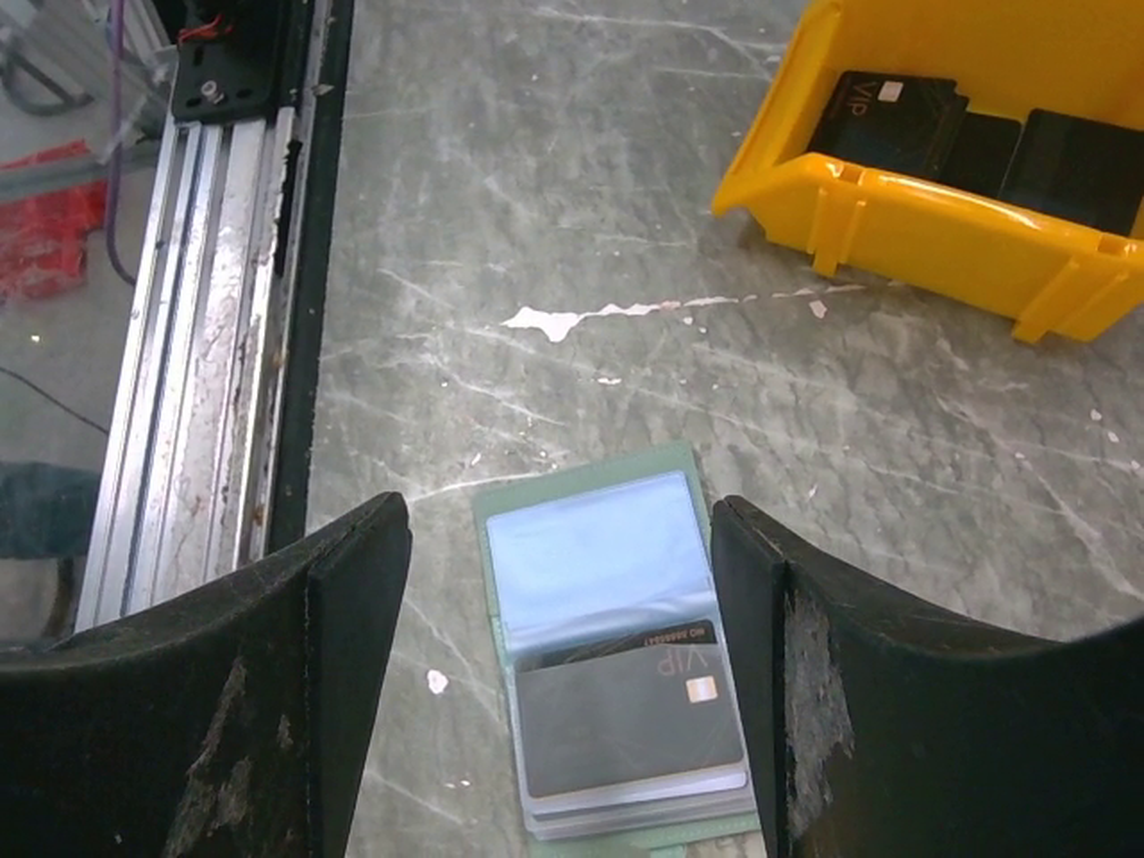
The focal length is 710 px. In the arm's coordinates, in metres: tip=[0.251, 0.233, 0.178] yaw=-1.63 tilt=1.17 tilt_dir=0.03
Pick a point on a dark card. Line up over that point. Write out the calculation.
Dark card: at (630, 724)
Where the gripper would land: (650, 566)
Error right in the image ≈ -0.008 m
Error up in the image ≈ -0.063 m
Image right, in the arm's axes = (cos(yaw), sin(yaw)) = (cos(-1.63), sin(-1.63)) = (-0.059, -0.998)
Image up, in the arm's axes = (-sin(yaw), cos(yaw)) = (0.998, -0.059)
Move = error right × image right + error up × image up = -0.008 × (-0.059, -0.998) + (-0.063) × (0.998, -0.059) = (-0.062, 0.012) m
Goal = tip + move = (0.251, 0.233) + (-0.062, 0.012) = (0.189, 0.245) m
Distance to move = √((-0.062)² + 0.012²) = 0.063 m
Lined up already (within 0.02 m)? 0.063 ≥ 0.02, so no
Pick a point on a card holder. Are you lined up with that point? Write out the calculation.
Card holder: at (590, 563)
Where the gripper would land: (650, 566)
Error right in the image ≈ -0.027 m
Error up in the image ≈ 0.001 m
Image right, in the arm's axes = (cos(yaw), sin(yaw)) = (cos(-1.63), sin(-1.63)) = (-0.059, -0.998)
Image up, in the arm's axes = (-sin(yaw), cos(yaw)) = (0.998, -0.059)
Move = error right × image right + error up × image up = -0.027 × (-0.059, -0.998) + 0.001 × (0.998, -0.059) = (0.003, 0.027) m
Goal = tip + move = (0.251, 0.233) + (0.003, 0.027) = (0.254, 0.260) m
Distance to move = √(0.003² + 0.027²) = 0.027 m
Lined up (within 0.02 m)? 0.027 ≥ 0.02, so no
